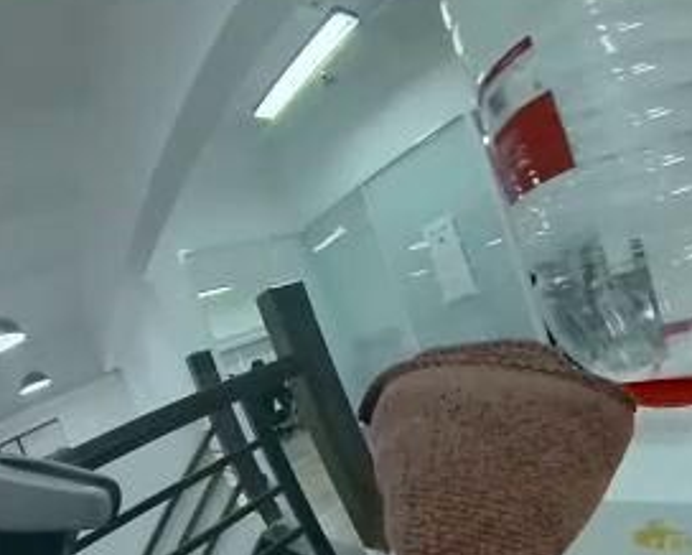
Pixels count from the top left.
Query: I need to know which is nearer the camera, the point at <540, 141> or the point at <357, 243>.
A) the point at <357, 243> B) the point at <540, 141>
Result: B
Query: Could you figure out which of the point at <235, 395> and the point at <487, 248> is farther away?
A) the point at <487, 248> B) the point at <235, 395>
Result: A
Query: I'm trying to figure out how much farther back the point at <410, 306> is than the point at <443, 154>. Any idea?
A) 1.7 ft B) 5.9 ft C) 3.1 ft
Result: A
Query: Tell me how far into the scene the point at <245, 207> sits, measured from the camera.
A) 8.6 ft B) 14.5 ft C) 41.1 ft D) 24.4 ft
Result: B
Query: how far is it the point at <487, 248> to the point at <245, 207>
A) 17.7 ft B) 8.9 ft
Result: B
